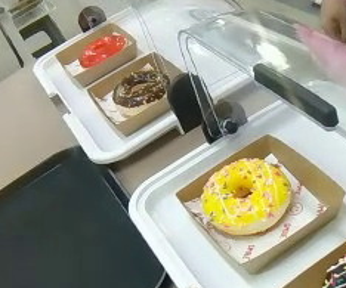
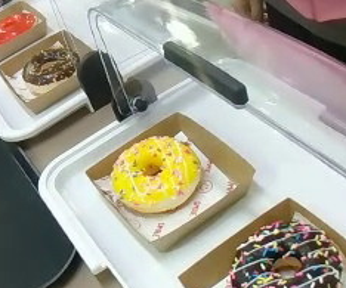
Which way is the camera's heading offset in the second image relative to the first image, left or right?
right
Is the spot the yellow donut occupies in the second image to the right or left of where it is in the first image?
left
